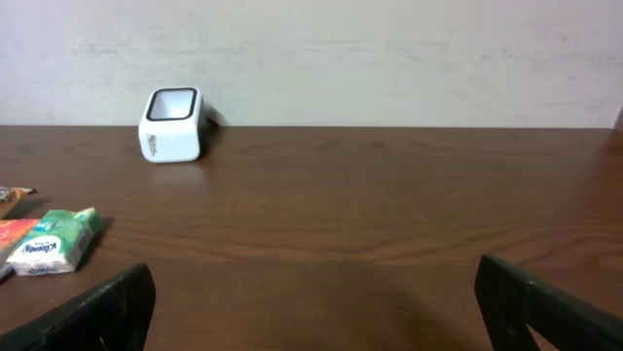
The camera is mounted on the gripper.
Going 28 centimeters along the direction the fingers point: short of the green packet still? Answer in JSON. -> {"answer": false}
